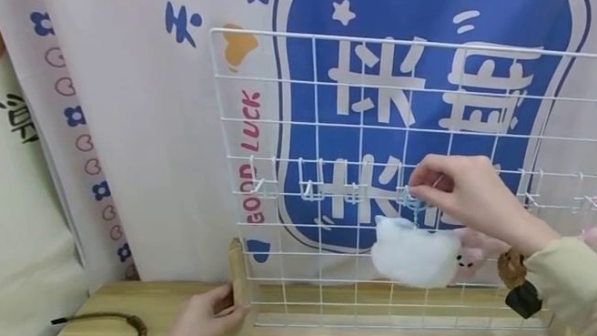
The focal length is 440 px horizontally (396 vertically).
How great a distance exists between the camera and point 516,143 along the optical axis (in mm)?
582

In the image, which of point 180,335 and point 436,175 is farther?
point 180,335

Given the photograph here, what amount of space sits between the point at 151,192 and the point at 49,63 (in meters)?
0.22

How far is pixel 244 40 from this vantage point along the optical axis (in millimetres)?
563

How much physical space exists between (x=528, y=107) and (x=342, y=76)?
259 millimetres

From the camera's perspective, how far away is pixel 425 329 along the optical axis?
1.974ft

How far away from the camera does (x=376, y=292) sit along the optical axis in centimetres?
60.4

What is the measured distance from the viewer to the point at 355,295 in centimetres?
59.9

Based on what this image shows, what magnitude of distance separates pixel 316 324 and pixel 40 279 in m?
0.39

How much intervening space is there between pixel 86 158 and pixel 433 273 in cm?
55.3

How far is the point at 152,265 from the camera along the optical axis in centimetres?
79.5

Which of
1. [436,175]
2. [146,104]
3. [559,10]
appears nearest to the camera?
[436,175]

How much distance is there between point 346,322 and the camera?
625 mm

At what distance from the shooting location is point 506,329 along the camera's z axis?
589mm

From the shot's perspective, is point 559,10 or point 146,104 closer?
point 559,10

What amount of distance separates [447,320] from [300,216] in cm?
28.4

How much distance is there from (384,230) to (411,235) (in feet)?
0.10

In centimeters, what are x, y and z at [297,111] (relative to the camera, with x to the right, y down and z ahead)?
(0.1, -8.5, 61.5)

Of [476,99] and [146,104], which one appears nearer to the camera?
[476,99]

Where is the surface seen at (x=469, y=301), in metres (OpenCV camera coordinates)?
(0.252, 0.223, 0.610)

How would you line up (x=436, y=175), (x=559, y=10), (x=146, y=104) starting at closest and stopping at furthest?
(x=436, y=175)
(x=559, y=10)
(x=146, y=104)

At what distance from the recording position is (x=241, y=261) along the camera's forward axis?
581 mm

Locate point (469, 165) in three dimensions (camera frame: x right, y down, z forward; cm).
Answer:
(15.8, -0.3, 38.8)
